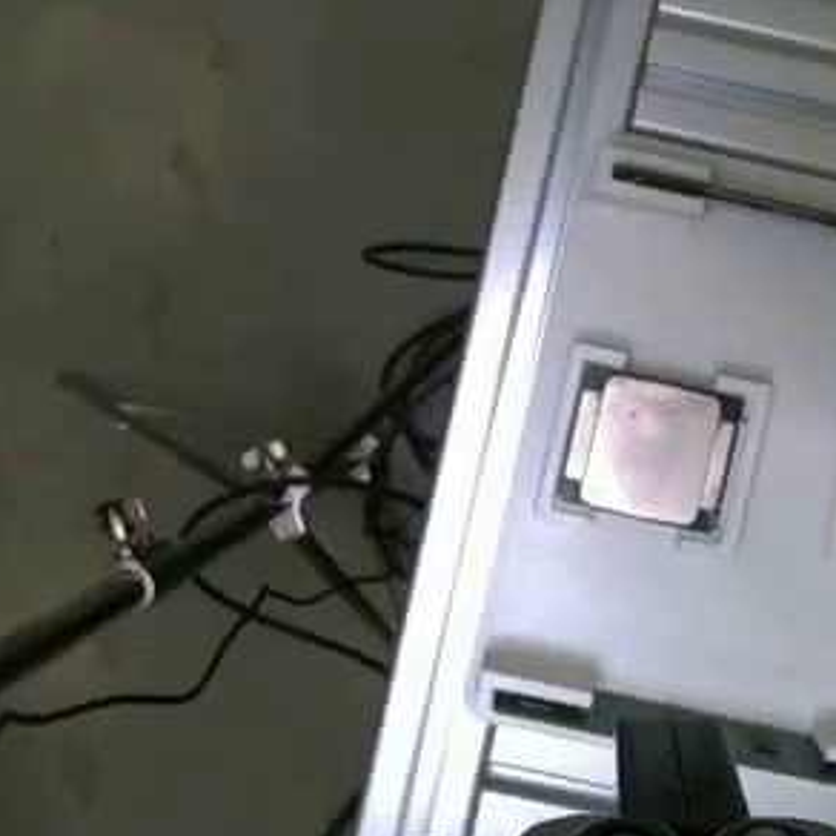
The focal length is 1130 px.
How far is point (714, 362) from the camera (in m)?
0.37
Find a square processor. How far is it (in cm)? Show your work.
Pixel: (651, 450)
Edge pixels: (570, 432), (732, 466)
Span in the image = √((732 - 570)² + (466 - 432)²) = 166 px
Physical span ≈ 5.2 cm
Depth = focal length × physical span / span in the image = 1130 × 5.2 / 166 = 35.4 cm
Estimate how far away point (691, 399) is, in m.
0.35
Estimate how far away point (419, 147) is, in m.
1.22
